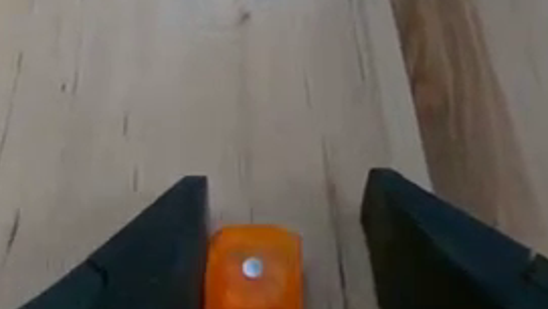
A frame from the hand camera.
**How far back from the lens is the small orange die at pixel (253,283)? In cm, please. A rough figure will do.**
About 10 cm.

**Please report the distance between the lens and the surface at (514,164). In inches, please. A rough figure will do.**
Roughly 5 in from the viewpoint.

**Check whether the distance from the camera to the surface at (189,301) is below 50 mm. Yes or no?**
no

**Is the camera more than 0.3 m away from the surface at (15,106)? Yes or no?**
no

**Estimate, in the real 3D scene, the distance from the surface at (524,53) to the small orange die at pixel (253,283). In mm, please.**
The distance is about 71 mm.

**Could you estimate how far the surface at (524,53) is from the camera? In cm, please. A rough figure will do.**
Around 13 cm.

